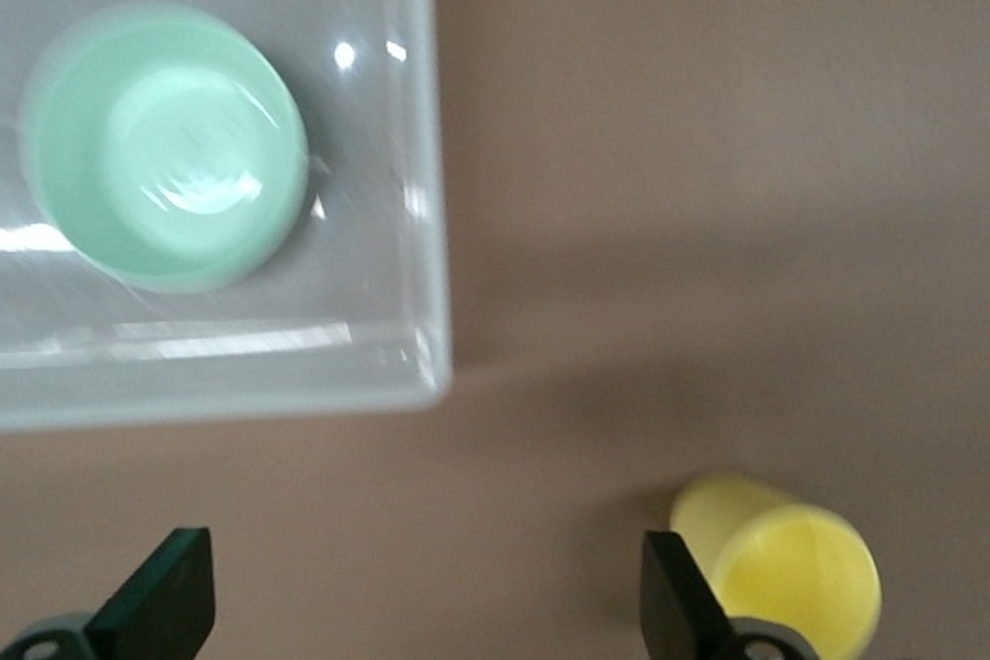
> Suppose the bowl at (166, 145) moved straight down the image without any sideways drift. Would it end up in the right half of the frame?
No
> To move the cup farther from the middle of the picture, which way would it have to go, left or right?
Right
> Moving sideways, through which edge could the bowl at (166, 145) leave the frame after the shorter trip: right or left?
Left
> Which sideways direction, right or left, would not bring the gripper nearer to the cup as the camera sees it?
Left
